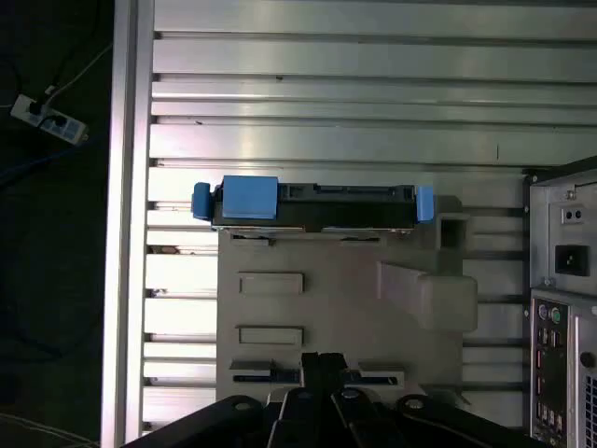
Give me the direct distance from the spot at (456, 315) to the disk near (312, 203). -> Around 9.3 centimetres.
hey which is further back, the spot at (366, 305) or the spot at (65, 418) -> The spot at (65, 418).
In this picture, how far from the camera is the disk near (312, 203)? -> Around 18.0 centimetres.
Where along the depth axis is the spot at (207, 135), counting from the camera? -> Around 33.6 centimetres.
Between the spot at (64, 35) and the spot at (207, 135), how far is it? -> Around 116.4 centimetres.
